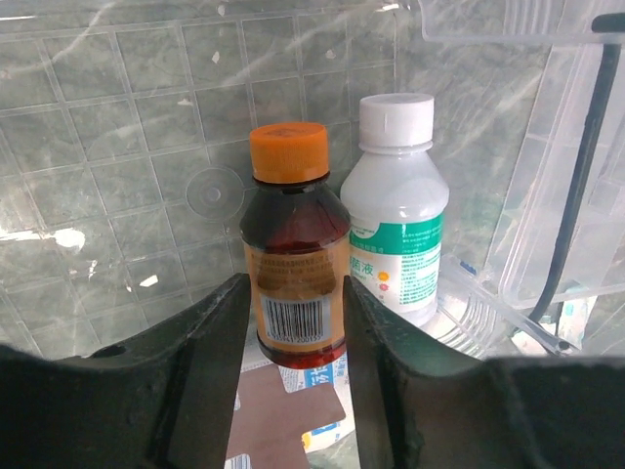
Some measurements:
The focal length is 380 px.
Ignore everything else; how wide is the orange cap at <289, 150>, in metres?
It measures about 0.027 m.
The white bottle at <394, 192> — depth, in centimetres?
That's 14.8 cm.
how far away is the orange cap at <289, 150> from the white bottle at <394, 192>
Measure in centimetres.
That's roughly 4.5 cm.
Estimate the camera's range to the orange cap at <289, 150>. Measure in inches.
5.1 in.
